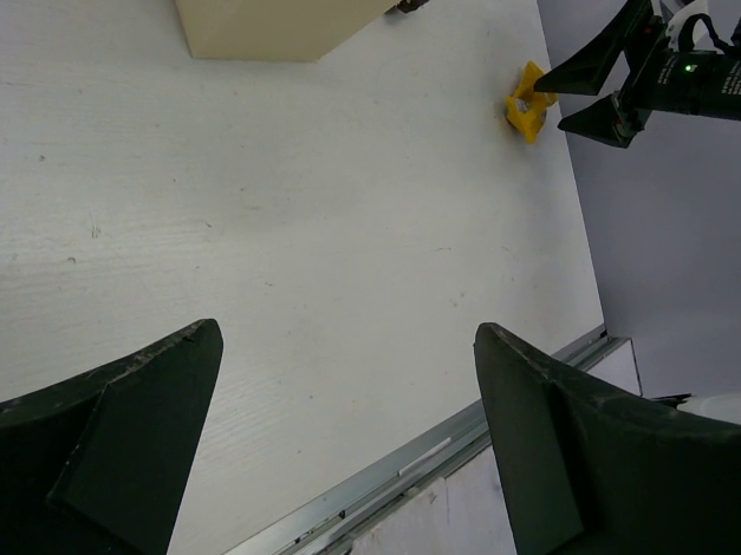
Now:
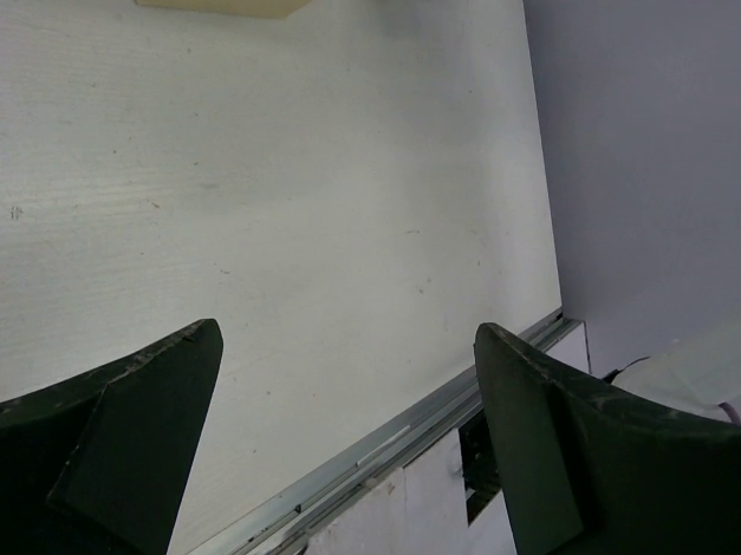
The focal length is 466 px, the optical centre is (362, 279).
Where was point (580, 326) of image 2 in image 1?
[627, 344]
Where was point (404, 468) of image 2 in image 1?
[446, 478]
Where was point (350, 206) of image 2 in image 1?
[382, 225]
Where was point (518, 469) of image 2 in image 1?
on the gripper
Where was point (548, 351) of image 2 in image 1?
[593, 368]
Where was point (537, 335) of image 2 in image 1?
[580, 353]
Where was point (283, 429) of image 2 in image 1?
[325, 432]
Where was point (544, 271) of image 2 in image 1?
[582, 287]
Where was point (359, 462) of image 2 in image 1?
[401, 471]
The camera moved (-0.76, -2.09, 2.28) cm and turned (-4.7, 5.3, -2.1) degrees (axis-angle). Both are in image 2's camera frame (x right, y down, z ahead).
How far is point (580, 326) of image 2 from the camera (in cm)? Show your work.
Match in image 1: (627, 344)
Lens distortion: small
Without the rotation = (627, 344) rotated by (4.7, -5.3, 2.1) degrees = (569, 312)
Shift in y = 312 - 326 = -14 px
Pixels from centre = 312 - 279 = 33 px
Depth = (focal length × move down - pixels from centre × move ahead) / shift = (466 × (-2.09) - 33 × 2.28) / (-14) = (-973.94 - 75.24) / (-14) = -1049.18 / (-14) = 74.9 cm
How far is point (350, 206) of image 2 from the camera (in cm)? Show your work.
Match in image 1: (382, 225)
Lens distortion: small
Without the rotation = (382, 225) rotated by (4.7, -5.3, 2.1) degrees = (342, 186)
Shift in y = 186 - 206 = -20 px
Pixels from centre = 186 - 279 = -93 px
Depth = (focal length × move down - pixels from centre × move ahead) / shift = (466 × (-2.09) - (-93) × 2.28) / (-20) = (-973.94 - (-212.04)) / (-20) = -761.9 / (-20) = 38.1 cm
